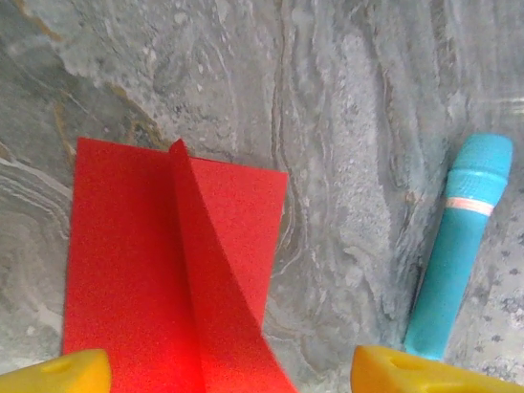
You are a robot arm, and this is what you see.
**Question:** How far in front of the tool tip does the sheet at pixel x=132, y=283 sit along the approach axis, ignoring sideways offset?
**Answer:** around 4 cm

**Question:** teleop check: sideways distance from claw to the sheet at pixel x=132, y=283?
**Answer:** left by 3 cm

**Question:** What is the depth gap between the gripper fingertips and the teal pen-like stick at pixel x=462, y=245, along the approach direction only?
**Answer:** around 21 cm

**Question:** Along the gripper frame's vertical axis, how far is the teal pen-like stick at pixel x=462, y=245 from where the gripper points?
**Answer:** down by 8 cm

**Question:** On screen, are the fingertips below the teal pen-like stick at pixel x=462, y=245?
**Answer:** yes

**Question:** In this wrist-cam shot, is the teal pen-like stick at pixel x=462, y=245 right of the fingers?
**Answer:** yes

